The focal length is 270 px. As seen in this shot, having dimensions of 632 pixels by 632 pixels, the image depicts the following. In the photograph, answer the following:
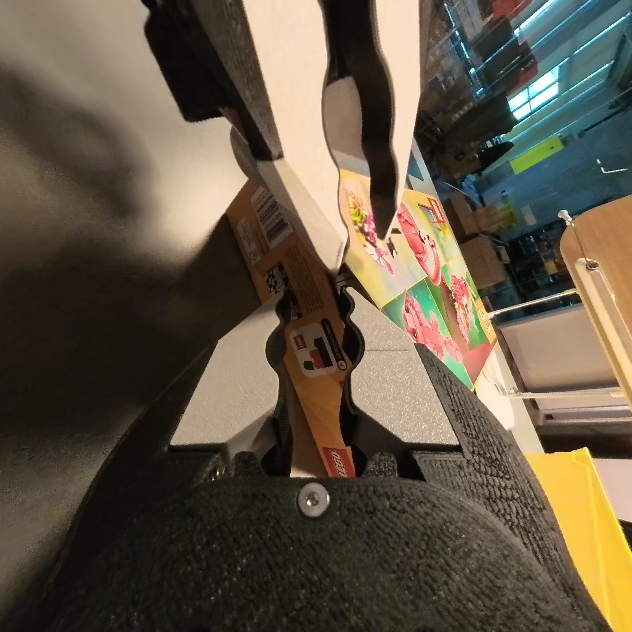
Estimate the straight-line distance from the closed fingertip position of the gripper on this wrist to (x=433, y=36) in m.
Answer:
4.026

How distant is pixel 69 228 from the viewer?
0.117 metres

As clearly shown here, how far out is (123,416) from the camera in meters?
0.110

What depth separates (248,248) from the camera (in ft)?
0.559

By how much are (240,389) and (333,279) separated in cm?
7.9

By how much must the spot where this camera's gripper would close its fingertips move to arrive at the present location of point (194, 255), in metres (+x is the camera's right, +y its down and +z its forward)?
(-0.070, -0.021, 0.000)

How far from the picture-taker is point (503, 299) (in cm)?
368.2

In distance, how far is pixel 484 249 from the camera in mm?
2494

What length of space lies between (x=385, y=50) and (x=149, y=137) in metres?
0.138

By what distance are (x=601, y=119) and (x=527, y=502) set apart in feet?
21.102

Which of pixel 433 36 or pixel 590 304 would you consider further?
pixel 433 36

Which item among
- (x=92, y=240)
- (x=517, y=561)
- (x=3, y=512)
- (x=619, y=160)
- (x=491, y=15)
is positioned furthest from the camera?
(x=619, y=160)

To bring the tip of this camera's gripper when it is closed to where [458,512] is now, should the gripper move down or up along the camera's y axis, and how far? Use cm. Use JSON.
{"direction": "down", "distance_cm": 4.9}

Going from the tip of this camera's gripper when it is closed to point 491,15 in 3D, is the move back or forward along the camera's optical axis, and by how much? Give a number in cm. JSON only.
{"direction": "forward", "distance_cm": 242.2}

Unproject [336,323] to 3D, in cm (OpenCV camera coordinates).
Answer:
(1.1, 0.4, 13.8)

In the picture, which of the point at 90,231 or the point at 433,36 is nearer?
the point at 90,231

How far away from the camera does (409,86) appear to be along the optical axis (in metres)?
0.105

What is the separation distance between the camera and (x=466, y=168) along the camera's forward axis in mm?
4047

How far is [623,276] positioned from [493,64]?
496.4cm

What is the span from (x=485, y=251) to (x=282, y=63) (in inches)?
116.23

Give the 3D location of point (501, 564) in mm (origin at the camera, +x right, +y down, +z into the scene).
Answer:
(30, 40, 42)

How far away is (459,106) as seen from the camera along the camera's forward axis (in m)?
3.671

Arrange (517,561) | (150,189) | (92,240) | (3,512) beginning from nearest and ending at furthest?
(517,561), (3,512), (92,240), (150,189)

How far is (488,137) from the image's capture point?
3077mm

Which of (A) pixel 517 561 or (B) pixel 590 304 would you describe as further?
(B) pixel 590 304

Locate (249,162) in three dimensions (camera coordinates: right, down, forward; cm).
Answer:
(-2.9, -6.7, 11.6)

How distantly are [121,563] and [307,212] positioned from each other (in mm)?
102
